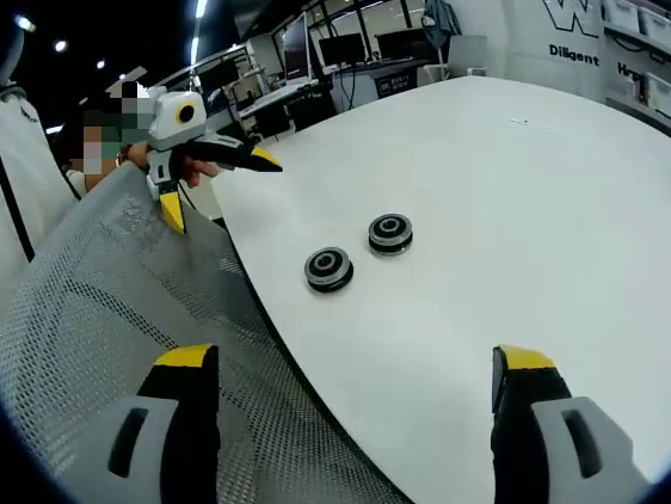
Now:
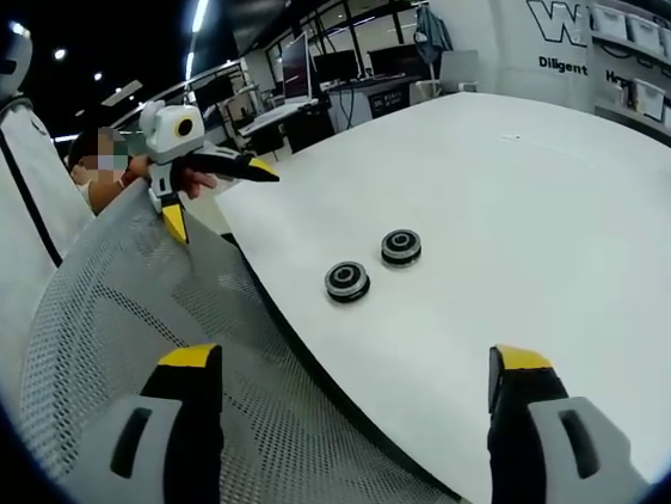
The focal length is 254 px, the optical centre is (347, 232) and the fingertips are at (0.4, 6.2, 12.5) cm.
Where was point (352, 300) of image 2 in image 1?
[332, 289]
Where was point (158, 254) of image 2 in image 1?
[148, 243]
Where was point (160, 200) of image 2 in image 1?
[158, 187]
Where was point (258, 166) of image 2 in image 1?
[260, 155]
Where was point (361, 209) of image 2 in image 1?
[353, 194]
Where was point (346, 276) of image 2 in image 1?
[327, 263]
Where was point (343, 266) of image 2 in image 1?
[324, 253]
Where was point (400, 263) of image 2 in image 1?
[389, 250]
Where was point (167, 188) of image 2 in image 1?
[166, 175]
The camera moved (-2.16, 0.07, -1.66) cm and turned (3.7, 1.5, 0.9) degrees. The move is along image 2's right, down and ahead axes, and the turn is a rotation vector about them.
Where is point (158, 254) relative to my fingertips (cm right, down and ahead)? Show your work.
In image 1: (148, 243)
Lens distortion: too large to triangulate
Depth by eye ~ 19.6 cm
Right of the camera ~ -18.4 cm
Down from the camera ~ 2.2 cm
Offset = (right, down, depth) - fingertips = (-18.4, 2.2, 19.6) - (0.4, 6.2, 12.5) = (-18.8, -4.0, 7.1) cm
Between the fingers? no
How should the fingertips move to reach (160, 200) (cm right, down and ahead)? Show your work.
In image 1: (158, 187)
Lens distortion: too large to triangulate
Depth by eye ~ 21.9 cm
Right of the camera ~ -20.3 cm
Down from the camera ~ -3.5 cm
Offset = (right, down, depth) - fingertips = (-20.3, -3.5, 21.9) - (0.4, 6.2, 12.5) = (-20.7, -9.7, 9.4) cm
Between the fingers? no
